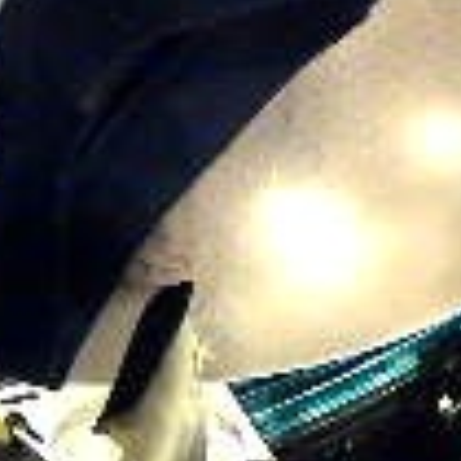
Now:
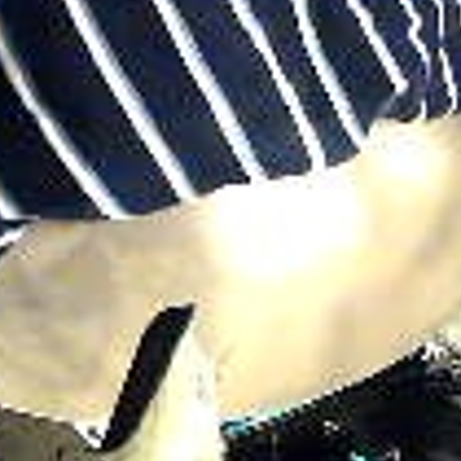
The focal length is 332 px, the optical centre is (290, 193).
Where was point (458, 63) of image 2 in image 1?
out of view
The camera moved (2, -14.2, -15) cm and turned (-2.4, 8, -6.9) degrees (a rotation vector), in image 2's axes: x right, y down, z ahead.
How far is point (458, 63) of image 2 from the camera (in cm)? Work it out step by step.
Match in image 1: out of view, so can't triangulate
Depth by eye ~ 18.0 cm
